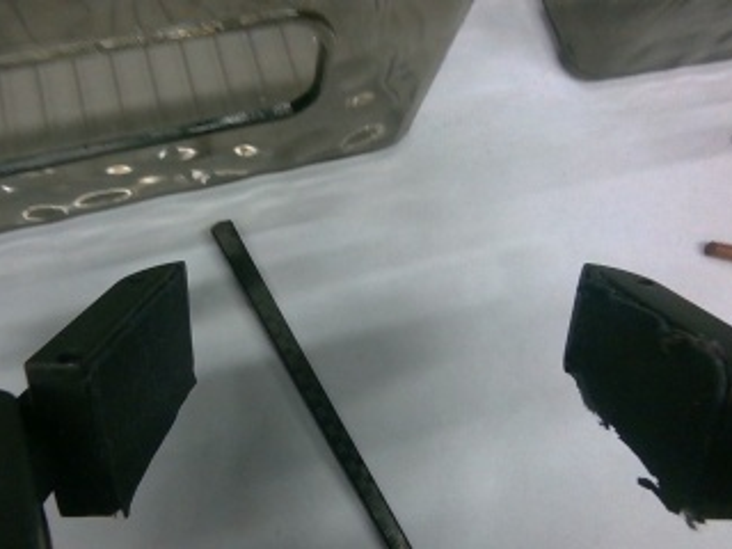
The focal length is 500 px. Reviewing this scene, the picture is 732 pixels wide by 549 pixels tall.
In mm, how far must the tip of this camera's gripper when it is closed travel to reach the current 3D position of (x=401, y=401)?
34

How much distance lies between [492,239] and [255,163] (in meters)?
0.073

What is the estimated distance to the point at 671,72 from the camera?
179mm

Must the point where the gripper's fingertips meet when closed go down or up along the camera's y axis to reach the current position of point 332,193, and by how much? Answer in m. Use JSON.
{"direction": "up", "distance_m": 0.031}

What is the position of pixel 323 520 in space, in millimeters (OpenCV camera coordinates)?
(-11, 61, 123)

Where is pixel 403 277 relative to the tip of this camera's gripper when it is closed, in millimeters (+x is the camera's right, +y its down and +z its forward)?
(8, -7, 29)

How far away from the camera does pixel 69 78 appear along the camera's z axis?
0.138 meters

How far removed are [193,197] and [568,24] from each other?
0.131 metres

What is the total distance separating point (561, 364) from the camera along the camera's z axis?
0.144 meters

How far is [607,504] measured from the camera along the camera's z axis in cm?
13.7

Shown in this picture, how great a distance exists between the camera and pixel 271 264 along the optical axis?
13.7 centimetres

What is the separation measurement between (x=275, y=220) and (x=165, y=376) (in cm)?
6.5

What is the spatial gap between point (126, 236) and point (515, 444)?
12.0 centimetres

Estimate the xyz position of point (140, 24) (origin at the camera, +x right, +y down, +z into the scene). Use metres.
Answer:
(-0.035, -0.039, 0.074)

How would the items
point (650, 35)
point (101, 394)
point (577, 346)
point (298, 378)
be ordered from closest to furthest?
1. point (101, 394)
2. point (577, 346)
3. point (298, 378)
4. point (650, 35)

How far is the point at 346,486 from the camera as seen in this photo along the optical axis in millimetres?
126

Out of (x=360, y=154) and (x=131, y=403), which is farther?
(x=360, y=154)

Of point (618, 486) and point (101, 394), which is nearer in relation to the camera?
point (101, 394)

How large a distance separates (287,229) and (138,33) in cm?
7.0

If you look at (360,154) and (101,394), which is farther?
(360,154)

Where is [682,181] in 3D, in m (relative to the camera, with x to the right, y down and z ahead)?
(0.103, -0.030, 0.168)

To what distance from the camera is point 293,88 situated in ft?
0.494

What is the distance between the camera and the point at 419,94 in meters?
0.126

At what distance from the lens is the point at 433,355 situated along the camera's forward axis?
0.138 m

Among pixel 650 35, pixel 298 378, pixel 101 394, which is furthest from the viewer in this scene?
pixel 650 35

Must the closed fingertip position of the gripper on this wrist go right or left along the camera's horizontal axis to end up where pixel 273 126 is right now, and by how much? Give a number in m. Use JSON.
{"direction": "left", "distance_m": 0.024}

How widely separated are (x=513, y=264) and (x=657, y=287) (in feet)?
0.201
